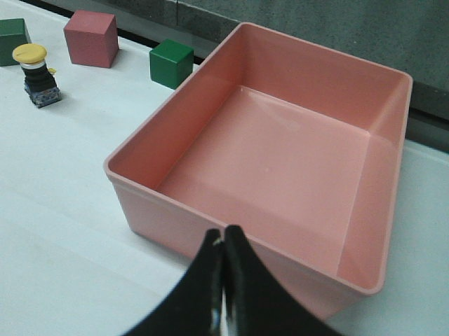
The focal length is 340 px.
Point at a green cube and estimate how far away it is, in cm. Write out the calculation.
Location: (172, 57)
Endpoints: (162, 84), (178, 42)
Span in the image = √((178 - 162)² + (84 - 42)²) = 45 px
Physical span ≈ 6.6 cm
Distance = focal length × physical span / span in the image = 340 × 6.6 / 45 = 49.9 cm
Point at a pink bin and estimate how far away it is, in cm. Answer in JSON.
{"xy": [278, 141], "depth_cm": 47.7}
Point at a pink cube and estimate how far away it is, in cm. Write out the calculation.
Location: (91, 31)
Endpoints: (64, 35), (117, 41)
Span in the image = √((117 - 64)² + (41 - 35)²) = 53 px
Physical span ≈ 7.9 cm
Distance = focal length × physical span / span in the image = 340 × 7.9 / 53 = 50.7 cm
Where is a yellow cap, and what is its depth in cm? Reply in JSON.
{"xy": [30, 52], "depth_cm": 42.4}
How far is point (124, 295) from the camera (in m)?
0.323
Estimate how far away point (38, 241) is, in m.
0.347
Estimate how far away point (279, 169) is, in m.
0.444
